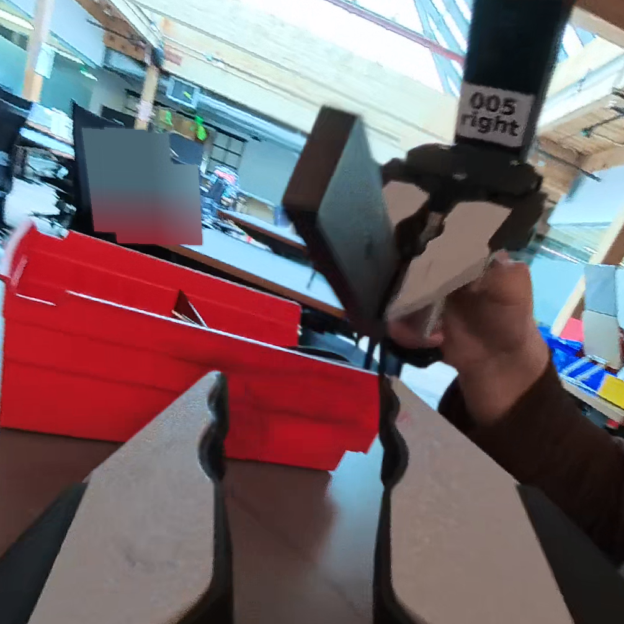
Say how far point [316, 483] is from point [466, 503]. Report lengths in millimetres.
The 3D distance between point [316, 483] and point [466, 503] comes to 340 mm.
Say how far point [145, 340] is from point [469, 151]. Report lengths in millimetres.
The 3D distance between point [145, 340] and point [469, 151] comes to 224 mm.
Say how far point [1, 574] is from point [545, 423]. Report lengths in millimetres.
The 3D distance between point [1, 574] and point [545, 423] comes to 395 mm.
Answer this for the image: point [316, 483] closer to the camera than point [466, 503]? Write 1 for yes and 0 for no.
0
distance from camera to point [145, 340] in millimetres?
Point [145, 340] sits 323 mm from the camera.
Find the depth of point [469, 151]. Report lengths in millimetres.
From the viewpoint of this photo, point [469, 151] is 314 mm away.
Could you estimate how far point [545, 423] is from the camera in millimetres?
The range from the camera to point [545, 423] is 384 mm.
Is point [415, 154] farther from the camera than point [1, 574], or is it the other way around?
Ranking point [415, 154] and point [1, 574] by depth, the farther comes out as point [415, 154].
